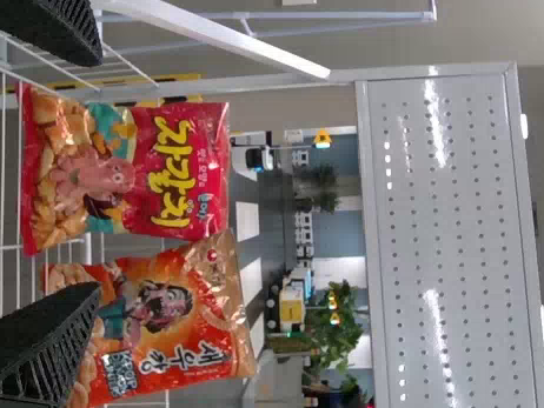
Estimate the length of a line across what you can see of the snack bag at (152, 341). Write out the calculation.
True span ≈ 14.9 cm
Endpoints: (137, 258), (162, 389)
Apparent span = √((162 − 137)² + (389 − 258)²) = 133 px
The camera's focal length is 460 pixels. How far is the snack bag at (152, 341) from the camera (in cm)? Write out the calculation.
Depth = focal length × true span ÷ apparent span = 460 × 14.9 ÷ 133 = 51.5 cm
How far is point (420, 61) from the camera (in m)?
1.532
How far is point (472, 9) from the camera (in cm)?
153.2
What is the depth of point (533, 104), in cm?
201.0
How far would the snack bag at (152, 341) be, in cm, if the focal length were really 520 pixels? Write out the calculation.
Depth = focal length × true span ÷ apparent span = 520 × 14.9 ÷ 133 = 58.3 cm
